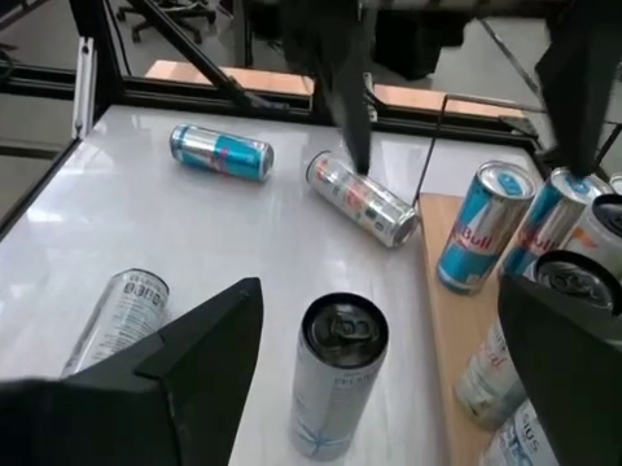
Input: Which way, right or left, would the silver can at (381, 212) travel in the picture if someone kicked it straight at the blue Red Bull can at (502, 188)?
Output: right
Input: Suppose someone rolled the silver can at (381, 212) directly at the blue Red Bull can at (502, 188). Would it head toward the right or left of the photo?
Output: right
